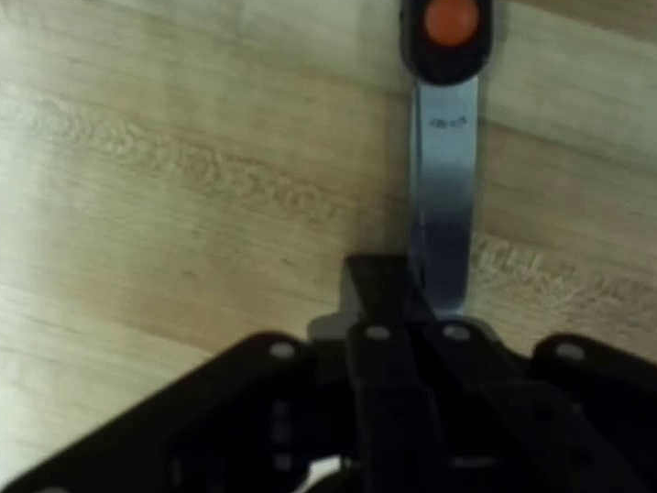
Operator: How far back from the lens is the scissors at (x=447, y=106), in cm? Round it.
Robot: 16 cm, roughly.
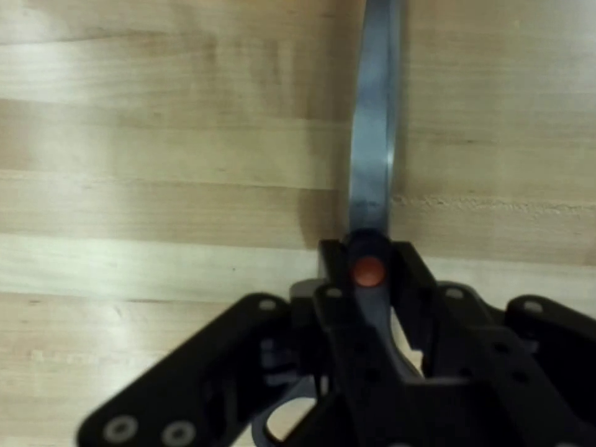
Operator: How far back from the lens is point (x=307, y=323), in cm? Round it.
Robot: 12 cm, roughly.
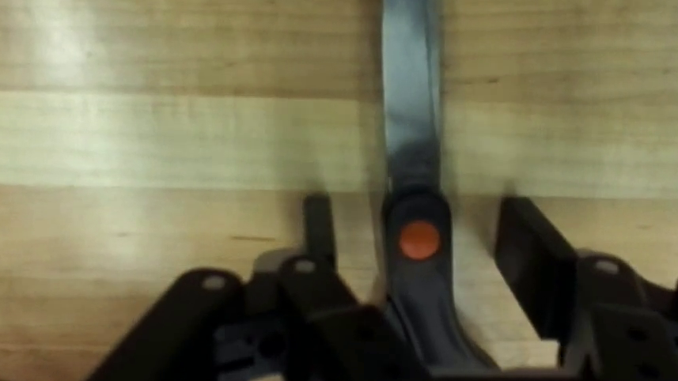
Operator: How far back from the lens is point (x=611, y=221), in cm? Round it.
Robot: 17 cm, roughly.
